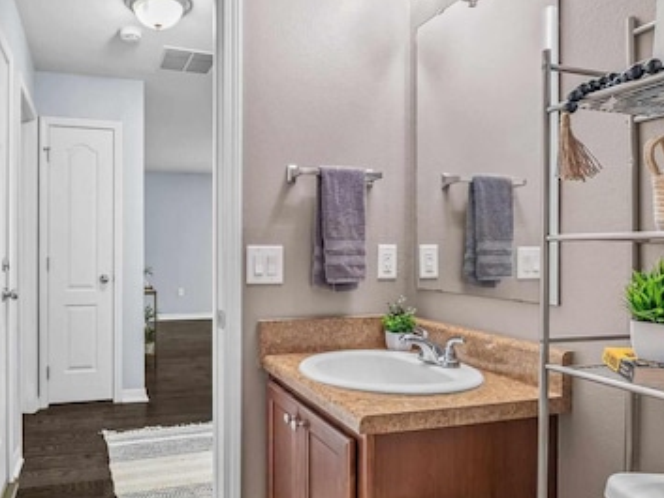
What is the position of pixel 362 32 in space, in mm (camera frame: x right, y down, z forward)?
(91, -800, 1931)

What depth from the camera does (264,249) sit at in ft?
5.76

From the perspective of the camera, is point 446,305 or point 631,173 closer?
point 631,173

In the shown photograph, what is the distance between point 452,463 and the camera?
1281 millimetres

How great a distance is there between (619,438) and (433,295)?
74 cm

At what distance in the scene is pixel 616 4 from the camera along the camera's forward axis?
1.32m

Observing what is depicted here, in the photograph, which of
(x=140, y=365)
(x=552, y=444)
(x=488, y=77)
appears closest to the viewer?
(x=552, y=444)

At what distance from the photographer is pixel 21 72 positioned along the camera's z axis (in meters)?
2.56

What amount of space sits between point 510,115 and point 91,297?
3094mm

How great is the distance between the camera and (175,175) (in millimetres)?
8300

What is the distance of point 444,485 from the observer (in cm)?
127

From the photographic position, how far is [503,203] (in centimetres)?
168

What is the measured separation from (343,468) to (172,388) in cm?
334

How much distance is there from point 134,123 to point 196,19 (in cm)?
125

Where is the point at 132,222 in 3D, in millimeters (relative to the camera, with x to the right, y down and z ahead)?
(-1559, -204, 3737)

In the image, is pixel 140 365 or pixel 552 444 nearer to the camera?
pixel 552 444

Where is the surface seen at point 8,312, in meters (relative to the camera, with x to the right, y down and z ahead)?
(-1.70, 0.34, 2.42)

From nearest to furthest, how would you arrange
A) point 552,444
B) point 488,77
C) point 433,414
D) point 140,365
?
point 433,414, point 552,444, point 488,77, point 140,365

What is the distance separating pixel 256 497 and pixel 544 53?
1.56 m

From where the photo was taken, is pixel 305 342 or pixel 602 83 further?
pixel 305 342

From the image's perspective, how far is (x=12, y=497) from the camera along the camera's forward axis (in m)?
2.17

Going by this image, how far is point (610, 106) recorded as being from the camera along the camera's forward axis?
46.0 inches

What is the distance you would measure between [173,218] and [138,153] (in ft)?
15.4
